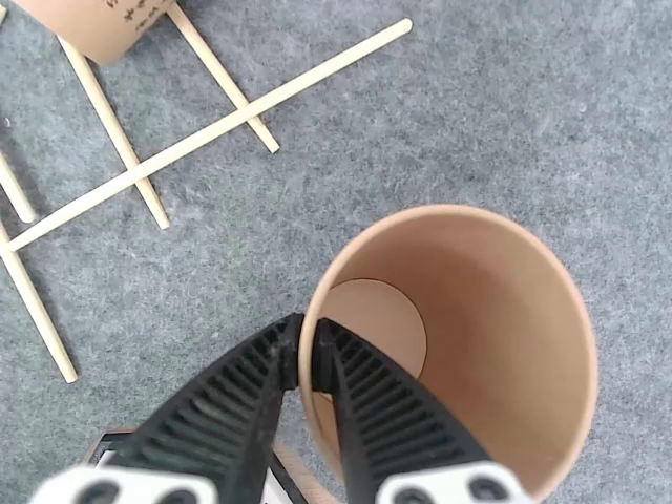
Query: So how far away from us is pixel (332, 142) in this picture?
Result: 213 mm
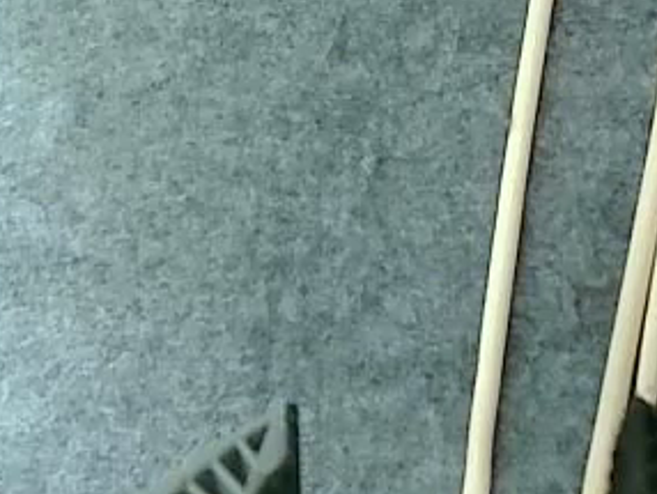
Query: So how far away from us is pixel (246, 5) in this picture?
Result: 271 mm
